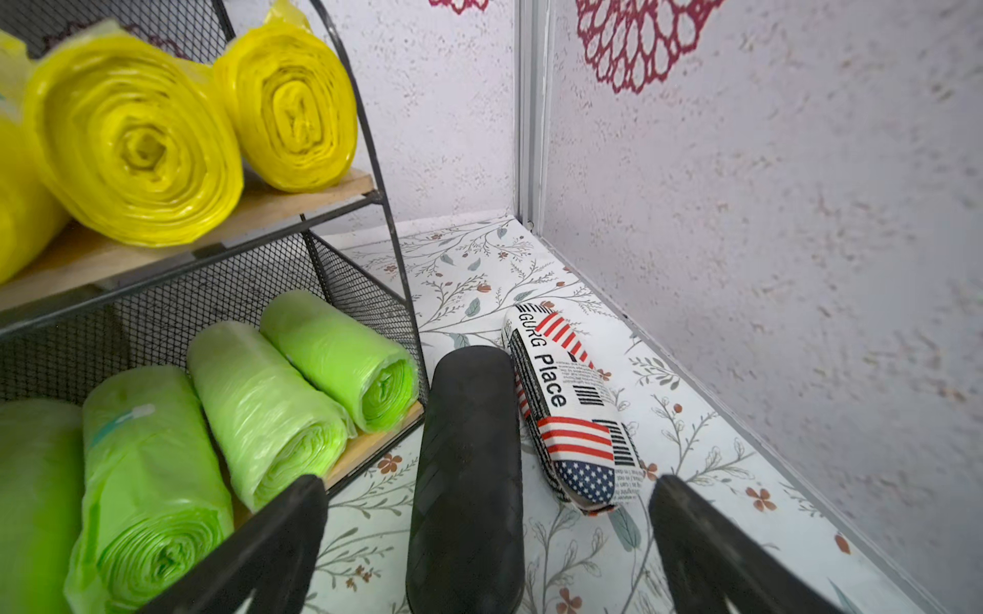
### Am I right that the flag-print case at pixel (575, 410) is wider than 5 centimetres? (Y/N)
Y

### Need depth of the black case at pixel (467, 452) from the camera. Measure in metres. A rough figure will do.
0.19 metres

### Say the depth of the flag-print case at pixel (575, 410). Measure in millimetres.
217 millimetres

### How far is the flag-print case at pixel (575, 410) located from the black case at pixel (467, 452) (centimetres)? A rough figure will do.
7 centimetres

